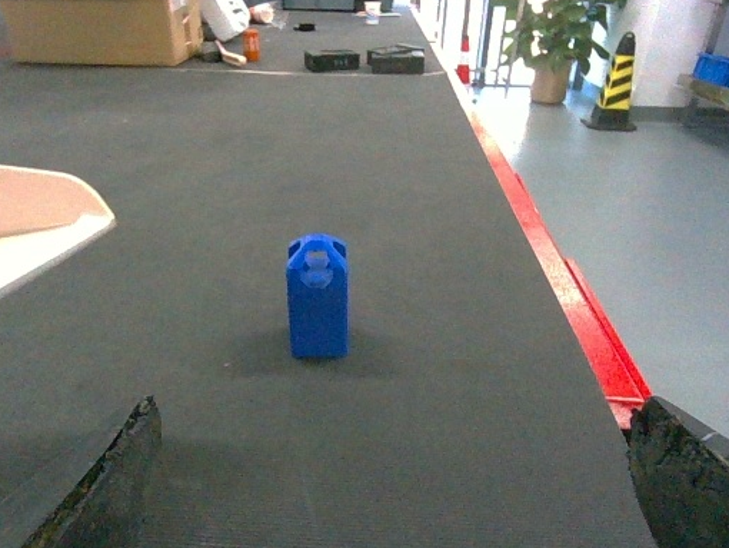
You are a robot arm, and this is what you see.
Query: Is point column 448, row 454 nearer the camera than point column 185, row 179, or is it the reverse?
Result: point column 448, row 454
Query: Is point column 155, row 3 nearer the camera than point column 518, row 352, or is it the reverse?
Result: point column 518, row 352
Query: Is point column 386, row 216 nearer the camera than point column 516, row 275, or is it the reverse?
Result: point column 516, row 275
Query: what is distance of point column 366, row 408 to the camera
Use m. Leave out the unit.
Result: 0.40
